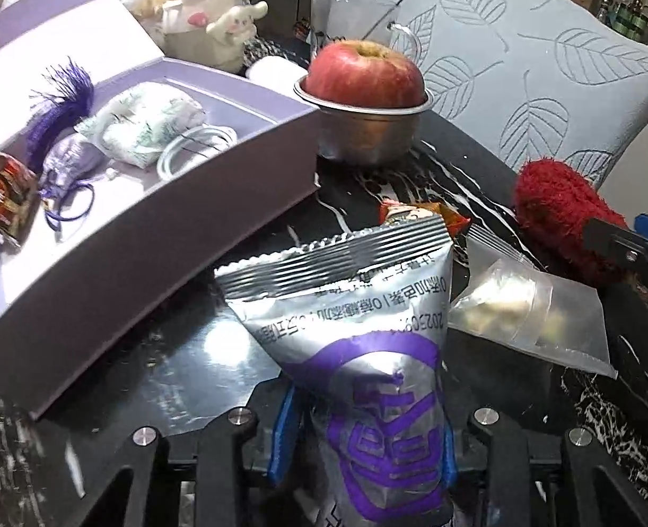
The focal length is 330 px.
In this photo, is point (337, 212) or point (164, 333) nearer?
point (164, 333)

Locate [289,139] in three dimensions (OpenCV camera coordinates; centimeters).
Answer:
(-1.9, -6.3, 15.9)

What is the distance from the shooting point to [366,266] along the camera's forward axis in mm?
85

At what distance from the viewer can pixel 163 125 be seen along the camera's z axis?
7.47 inches

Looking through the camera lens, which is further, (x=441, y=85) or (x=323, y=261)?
(x=441, y=85)

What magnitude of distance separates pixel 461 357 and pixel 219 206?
0.135m

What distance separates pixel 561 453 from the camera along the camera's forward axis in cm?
5.4

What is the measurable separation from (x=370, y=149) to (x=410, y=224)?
0.127 m

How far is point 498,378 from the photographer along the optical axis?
131 mm

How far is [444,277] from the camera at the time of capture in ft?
0.273

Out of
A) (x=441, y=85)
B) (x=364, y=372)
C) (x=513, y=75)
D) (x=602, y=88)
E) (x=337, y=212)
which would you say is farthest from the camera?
(x=441, y=85)

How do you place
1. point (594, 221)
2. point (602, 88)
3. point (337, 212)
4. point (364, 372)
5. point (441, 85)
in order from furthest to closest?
point (441, 85)
point (602, 88)
point (337, 212)
point (594, 221)
point (364, 372)

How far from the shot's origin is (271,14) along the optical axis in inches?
102.40

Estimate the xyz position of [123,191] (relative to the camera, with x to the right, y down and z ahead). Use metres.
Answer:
(-0.145, -0.051, 0.197)

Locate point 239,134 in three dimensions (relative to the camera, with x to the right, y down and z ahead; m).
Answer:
(-0.064, -0.096, 0.224)

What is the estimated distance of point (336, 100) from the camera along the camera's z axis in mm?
175

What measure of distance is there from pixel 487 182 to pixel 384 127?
0.347ft

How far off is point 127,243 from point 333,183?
13.7cm

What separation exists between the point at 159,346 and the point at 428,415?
0.122 m

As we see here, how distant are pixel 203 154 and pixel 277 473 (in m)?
0.213

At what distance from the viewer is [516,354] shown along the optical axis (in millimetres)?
138

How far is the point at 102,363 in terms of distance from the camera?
0.126 metres
